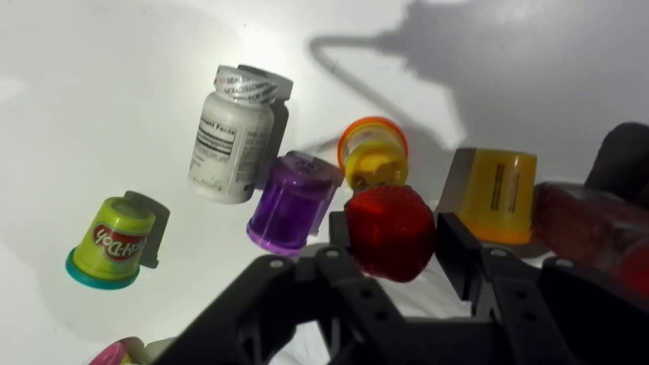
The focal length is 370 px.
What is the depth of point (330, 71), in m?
0.260
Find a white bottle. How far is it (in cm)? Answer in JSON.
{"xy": [235, 125], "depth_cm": 23.0}
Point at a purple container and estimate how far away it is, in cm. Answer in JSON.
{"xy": [305, 179], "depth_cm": 24.3}
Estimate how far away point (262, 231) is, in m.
0.259
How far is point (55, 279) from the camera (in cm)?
33.1
